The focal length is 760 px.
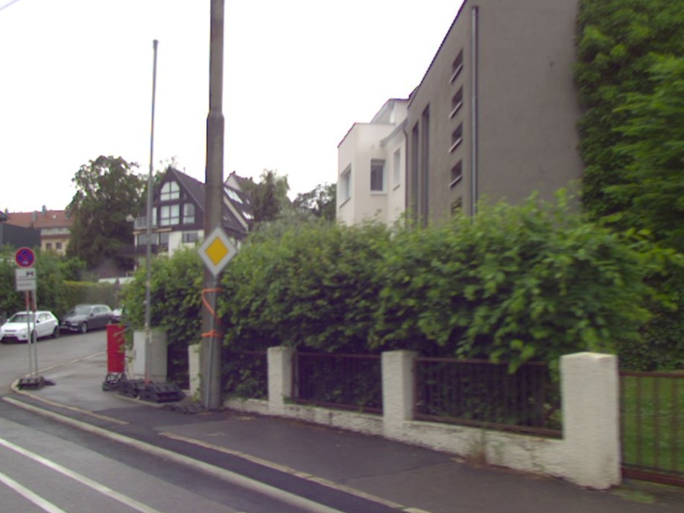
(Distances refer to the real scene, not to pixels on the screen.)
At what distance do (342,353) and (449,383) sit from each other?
1762mm

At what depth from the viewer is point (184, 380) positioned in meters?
13.3

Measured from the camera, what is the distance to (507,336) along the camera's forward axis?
805 cm

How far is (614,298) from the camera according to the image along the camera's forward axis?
25.9ft

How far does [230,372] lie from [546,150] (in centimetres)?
893

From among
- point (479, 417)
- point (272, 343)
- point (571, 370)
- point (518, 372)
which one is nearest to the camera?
point (571, 370)

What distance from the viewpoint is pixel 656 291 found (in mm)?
8137

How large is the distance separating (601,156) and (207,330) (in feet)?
30.5

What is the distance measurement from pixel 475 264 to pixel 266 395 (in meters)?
4.35

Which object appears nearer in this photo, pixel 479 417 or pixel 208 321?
pixel 479 417

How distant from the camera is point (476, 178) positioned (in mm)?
17084

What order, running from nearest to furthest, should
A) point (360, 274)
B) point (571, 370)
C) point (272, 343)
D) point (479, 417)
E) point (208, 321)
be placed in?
1. point (571, 370)
2. point (479, 417)
3. point (360, 274)
4. point (272, 343)
5. point (208, 321)

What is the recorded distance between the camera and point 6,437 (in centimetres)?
942

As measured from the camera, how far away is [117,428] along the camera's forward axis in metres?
10.0

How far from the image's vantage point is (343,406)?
1029 cm

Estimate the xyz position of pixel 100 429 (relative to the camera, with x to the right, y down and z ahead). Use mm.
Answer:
(-3331, 2314, 10071)

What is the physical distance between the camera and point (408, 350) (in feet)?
32.0

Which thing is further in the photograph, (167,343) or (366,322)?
(167,343)

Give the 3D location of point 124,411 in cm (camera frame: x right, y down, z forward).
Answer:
(-351, 241, 1183)

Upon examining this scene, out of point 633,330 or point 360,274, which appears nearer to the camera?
point 633,330

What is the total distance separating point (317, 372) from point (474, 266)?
357cm

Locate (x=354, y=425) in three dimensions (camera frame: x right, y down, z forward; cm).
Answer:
(15, 207, 955)

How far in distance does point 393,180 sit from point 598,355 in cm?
2779
